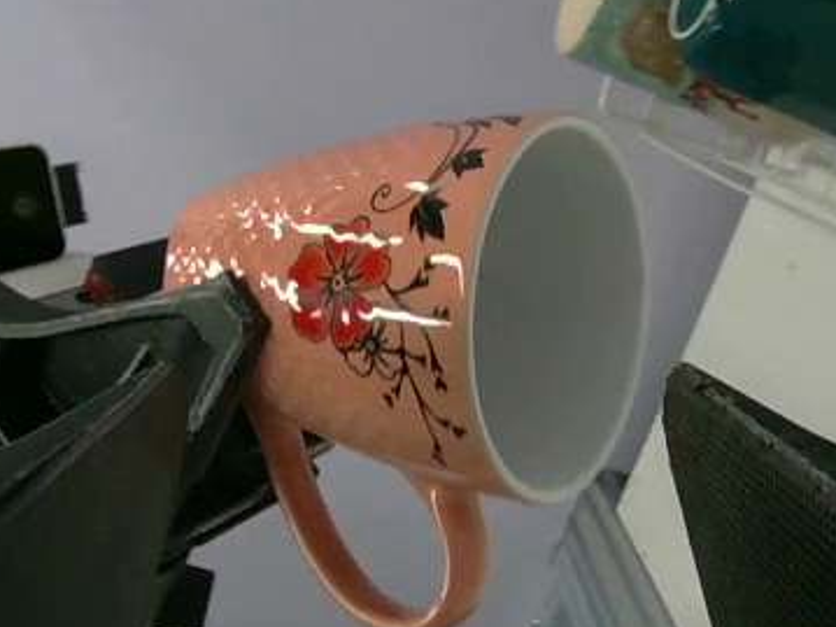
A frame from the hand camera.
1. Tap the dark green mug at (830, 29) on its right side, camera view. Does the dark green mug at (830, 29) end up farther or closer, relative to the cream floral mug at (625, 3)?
Closer
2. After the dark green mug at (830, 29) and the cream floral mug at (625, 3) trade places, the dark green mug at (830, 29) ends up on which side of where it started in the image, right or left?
Left
